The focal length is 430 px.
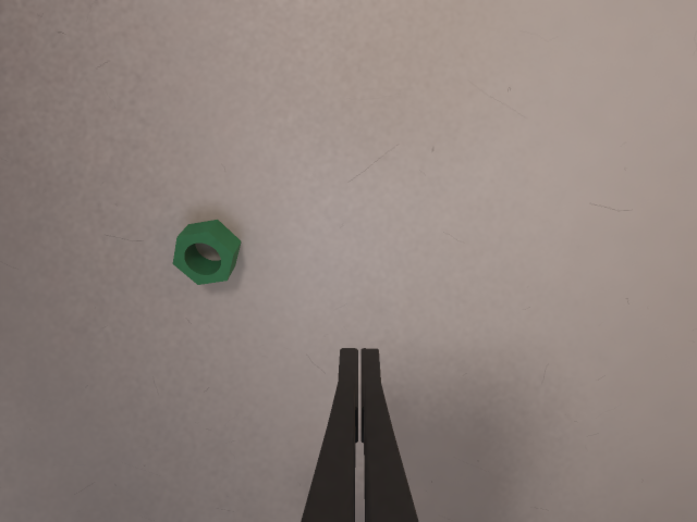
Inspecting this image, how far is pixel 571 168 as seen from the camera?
0.180 m

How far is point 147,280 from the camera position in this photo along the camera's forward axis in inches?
8.63

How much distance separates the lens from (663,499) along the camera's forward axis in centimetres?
28.5

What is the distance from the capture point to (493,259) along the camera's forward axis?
20.3 centimetres

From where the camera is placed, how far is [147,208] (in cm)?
19.9

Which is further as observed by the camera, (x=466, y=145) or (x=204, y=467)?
(x=204, y=467)

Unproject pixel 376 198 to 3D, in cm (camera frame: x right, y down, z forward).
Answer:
(1.2, -2.8, 19.1)

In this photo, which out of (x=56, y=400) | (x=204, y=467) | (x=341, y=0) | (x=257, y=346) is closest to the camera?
(x=341, y=0)

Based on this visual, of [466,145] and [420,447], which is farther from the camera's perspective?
[420,447]

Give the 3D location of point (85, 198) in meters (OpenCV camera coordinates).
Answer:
(-0.121, -0.029, 0.198)

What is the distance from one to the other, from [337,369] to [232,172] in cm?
12.2

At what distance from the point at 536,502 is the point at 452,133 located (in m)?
0.262

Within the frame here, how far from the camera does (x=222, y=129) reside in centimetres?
18.0

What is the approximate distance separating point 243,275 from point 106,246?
6.8 cm

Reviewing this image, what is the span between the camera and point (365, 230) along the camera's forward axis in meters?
0.199

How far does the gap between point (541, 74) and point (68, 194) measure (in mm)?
209

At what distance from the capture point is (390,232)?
7.84 inches
